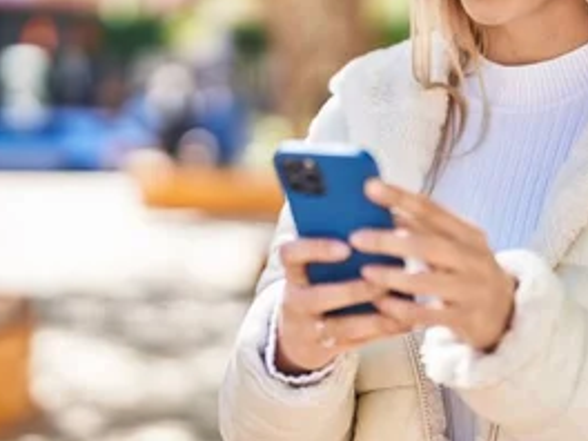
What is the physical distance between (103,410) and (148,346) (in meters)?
1.99

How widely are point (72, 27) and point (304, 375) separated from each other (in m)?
34.2

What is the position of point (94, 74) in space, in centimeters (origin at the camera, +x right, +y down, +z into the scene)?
(-390, -286, 3599)

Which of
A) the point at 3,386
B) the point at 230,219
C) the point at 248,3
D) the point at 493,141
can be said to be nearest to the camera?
the point at 493,141

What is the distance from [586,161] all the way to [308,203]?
16.8 inches

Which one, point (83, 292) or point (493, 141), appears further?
point (83, 292)

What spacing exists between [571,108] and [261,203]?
17628 mm

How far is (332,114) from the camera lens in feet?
7.70

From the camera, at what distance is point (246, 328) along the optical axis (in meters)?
2.12

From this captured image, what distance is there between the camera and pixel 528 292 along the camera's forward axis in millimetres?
1798

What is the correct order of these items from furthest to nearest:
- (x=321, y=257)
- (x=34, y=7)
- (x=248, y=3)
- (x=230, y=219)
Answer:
(x=34, y=7), (x=248, y=3), (x=230, y=219), (x=321, y=257)

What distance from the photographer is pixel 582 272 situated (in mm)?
2009

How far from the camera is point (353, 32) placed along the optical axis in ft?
46.8

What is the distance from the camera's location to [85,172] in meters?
28.0

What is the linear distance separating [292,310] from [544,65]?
20.8 inches

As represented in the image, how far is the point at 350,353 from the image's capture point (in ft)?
6.57

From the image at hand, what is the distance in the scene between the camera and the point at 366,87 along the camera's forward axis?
7.60ft

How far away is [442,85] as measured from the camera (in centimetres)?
225

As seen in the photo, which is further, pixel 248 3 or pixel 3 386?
pixel 248 3

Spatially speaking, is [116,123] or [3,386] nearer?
[3,386]

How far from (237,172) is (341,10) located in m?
6.44

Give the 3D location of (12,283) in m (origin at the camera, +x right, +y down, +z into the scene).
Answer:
(-2.08, 0.47, 13.70)

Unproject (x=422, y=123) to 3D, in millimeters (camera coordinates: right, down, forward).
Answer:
(158, -119, 2253)
